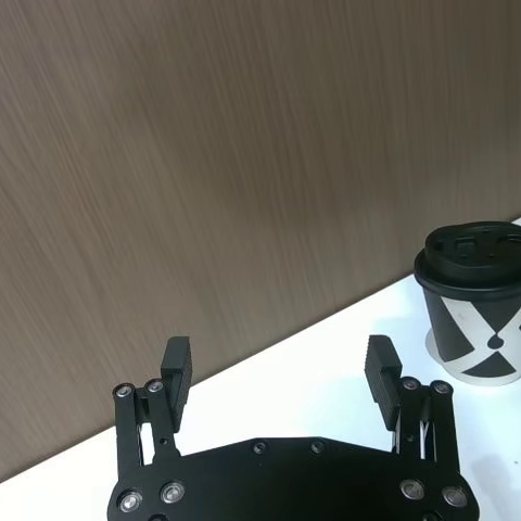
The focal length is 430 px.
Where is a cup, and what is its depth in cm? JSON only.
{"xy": [483, 271], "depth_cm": 27.8}
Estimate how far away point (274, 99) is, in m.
0.374
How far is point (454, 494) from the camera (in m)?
0.113
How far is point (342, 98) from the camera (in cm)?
40.2
